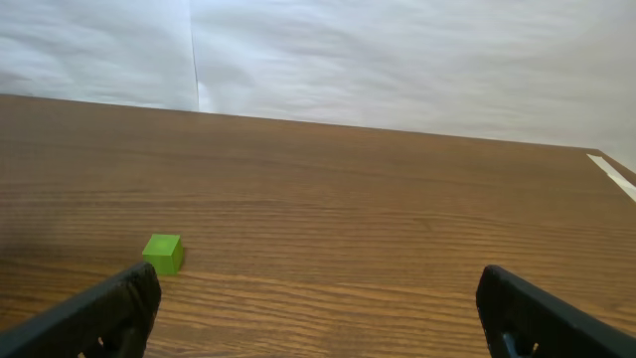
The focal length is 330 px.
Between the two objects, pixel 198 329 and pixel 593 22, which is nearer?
pixel 198 329

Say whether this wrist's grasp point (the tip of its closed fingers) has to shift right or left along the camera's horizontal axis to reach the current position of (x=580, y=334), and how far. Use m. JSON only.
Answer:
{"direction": "right", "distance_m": 0.051}

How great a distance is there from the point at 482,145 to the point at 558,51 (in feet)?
0.645

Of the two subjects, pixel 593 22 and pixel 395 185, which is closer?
pixel 395 185

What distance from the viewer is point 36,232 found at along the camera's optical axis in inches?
13.25

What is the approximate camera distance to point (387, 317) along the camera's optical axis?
28.6 centimetres

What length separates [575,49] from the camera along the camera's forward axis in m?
0.556

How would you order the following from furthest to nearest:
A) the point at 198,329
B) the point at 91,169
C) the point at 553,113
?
the point at 553,113, the point at 91,169, the point at 198,329

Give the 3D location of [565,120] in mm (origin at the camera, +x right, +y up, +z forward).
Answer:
(488, 121, 631)

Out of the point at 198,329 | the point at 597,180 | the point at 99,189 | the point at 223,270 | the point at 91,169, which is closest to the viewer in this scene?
the point at 198,329

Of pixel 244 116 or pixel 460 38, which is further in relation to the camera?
pixel 244 116

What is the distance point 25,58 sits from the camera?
1.919ft

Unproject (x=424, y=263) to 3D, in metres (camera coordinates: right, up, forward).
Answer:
(0.116, -0.086, 0.348)

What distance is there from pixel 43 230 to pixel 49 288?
9.3cm

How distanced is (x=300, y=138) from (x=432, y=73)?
0.266 meters

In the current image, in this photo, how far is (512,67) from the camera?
57.5cm

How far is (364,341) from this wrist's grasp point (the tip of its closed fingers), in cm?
19.7

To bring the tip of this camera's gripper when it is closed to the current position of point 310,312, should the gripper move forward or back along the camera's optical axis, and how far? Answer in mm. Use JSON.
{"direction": "forward", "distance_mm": 185}

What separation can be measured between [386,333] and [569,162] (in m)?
0.550

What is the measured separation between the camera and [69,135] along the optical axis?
1.677 feet

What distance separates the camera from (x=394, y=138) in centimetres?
61.4

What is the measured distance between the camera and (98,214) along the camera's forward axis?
1.208 feet

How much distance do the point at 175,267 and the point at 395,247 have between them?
0.752 feet

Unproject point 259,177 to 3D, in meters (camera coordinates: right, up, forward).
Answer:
(-0.080, 0.007, 0.462)

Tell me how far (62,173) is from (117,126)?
0.489 ft

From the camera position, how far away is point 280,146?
545mm

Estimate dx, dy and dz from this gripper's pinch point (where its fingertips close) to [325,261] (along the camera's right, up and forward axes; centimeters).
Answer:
(0.9, -5.1, 23.9)
